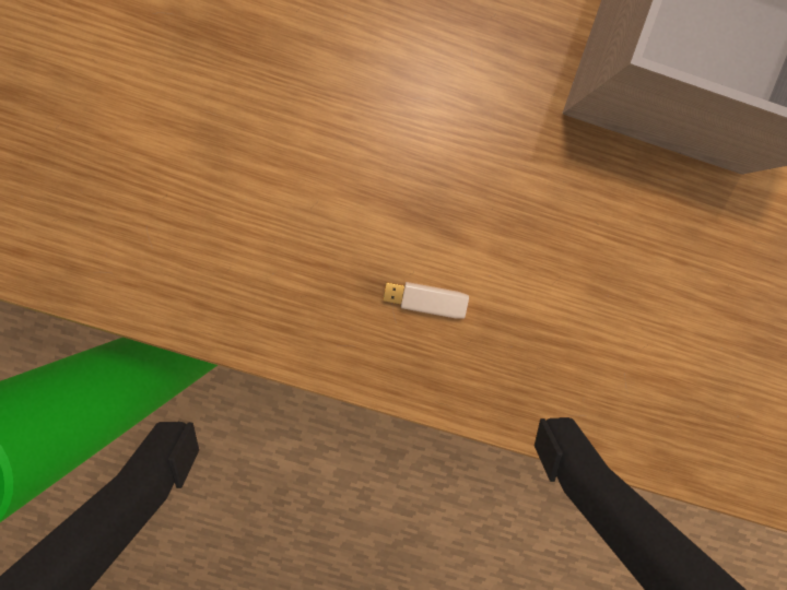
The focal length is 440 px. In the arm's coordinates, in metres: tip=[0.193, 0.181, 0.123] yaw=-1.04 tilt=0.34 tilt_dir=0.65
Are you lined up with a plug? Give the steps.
Plug: at (427, 299)
Going straight down, the gripper lands at: (380, 331)
Error right in the picture: about 0.030 m
Error up in the picture: about 0.023 m
Picture right, in the arm's axes = (cos(yaw), sin(yaw)) = (cos(-1.04), sin(-1.04)) = (0.506, -0.862)
Picture up, in the arm's axes = (-sin(yaw), cos(yaw)) = (0.862, 0.506)
Move = error right * picture right + error up * picture up = 0.030 * (0.506, -0.862) + 0.023 * (0.862, 0.506) = (0.035, -0.014) m
Goal = tip + move = (0.193, 0.181) + (0.035, -0.014) = (0.228, 0.167) m
Length of the move = sqrt(0.035^2 + (-0.014)^2) = 0.038 m
Lined up (within 0.02 m)? 0.038 >= 0.02, so no
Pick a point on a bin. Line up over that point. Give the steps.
Bin: at (683, 99)
Going straight down, the gripper lands at: (380, 331)
Error right in the picture: about 0.146 m
Error up in the picture: about 0.129 m
Picture right, in the arm's axes = (cos(yaw), sin(yaw)) = (cos(-1.04), sin(-1.04)) = (0.506, -0.862)
Picture up, in the arm's axes = (-sin(yaw), cos(yaw)) = (0.862, 0.506)
Move = error right * picture right + error up * picture up = 0.146 * (0.506, -0.862) + 0.129 * (0.862, 0.506) = (0.185, -0.061) m
Goal = tip + move = (0.193, 0.181) + (0.185, -0.061) = (0.378, 0.120) m
Length of the move = sqrt(0.185^2 + (-0.061)^2) = 0.195 m
Lined up to begin with (within 0.02 m)? 0.195 >= 0.02, so no
